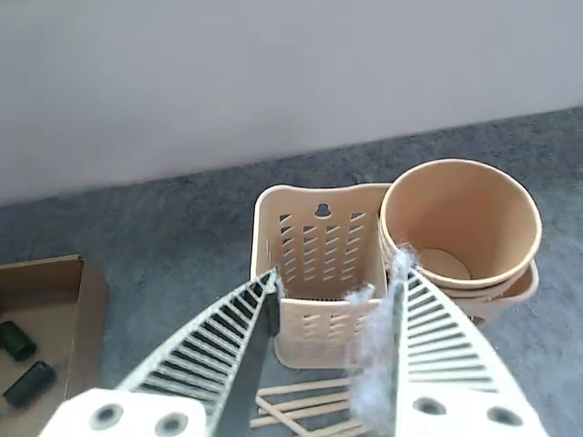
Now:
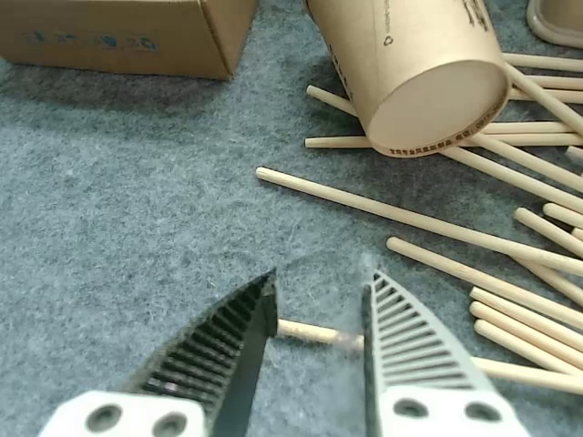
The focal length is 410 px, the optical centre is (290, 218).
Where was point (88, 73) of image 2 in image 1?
out of view
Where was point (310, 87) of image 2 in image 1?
out of view
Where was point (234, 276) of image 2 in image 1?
out of view
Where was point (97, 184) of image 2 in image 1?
out of view
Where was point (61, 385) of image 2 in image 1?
out of view
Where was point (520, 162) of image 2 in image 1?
out of view
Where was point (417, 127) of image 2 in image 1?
out of view
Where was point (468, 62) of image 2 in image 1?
out of view
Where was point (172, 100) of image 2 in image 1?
out of view
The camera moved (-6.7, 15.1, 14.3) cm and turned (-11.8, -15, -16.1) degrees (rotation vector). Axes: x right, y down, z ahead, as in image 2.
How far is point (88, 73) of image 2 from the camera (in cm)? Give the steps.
In image 1: out of view, so can't triangulate
Estimated depth ~ 24.5 cm
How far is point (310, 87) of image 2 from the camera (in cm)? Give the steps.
In image 1: out of view, so can't triangulate
Estimated depth ~ 20.2 cm
